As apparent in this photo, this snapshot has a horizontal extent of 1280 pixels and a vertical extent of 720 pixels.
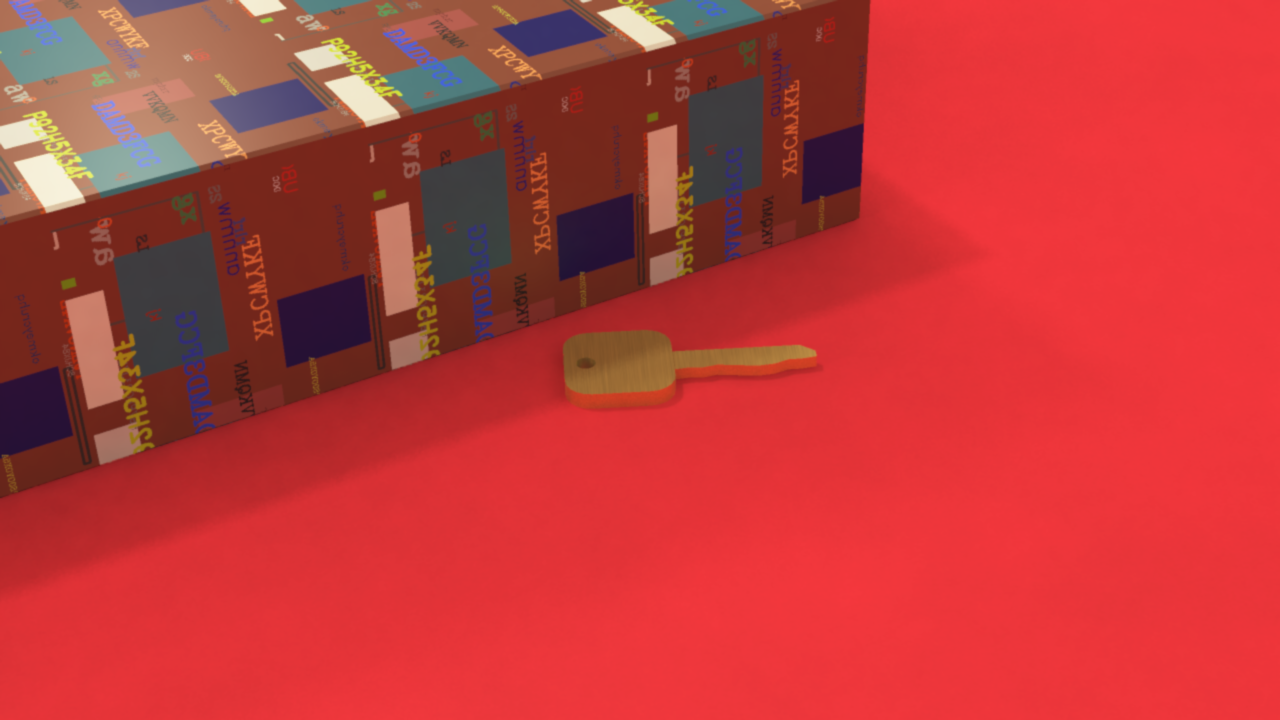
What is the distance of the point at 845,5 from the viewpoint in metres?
0.424

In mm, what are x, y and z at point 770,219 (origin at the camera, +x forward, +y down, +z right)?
(443, -31, 29)

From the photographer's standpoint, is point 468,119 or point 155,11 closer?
point 468,119

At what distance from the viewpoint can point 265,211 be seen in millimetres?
376

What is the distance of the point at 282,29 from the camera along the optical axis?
41.3 centimetres

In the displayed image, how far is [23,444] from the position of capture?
37.3 cm

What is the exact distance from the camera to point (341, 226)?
1.266 ft

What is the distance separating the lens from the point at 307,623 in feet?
1.136

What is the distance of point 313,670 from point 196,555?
40mm

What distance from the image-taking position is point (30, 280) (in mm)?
358

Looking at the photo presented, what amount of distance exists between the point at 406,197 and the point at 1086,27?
0.765ft

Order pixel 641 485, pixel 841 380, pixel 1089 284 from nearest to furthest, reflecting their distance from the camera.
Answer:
1. pixel 641 485
2. pixel 841 380
3. pixel 1089 284

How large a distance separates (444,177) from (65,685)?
0.122 meters

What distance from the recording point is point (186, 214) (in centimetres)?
36.7

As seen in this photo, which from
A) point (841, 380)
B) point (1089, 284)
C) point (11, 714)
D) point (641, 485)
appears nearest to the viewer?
point (11, 714)

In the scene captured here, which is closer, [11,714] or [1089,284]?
[11,714]

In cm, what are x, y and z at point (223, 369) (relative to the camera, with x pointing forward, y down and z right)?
(38.8, 0.2, -8.1)

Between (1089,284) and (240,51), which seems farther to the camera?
(1089,284)

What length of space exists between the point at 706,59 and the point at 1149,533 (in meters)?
0.132

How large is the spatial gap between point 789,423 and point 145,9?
163 mm

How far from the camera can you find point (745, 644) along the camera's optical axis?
1.115ft

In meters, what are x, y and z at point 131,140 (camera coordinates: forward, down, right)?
(0.373, -0.041, -0.095)

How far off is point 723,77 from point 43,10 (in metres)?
0.145
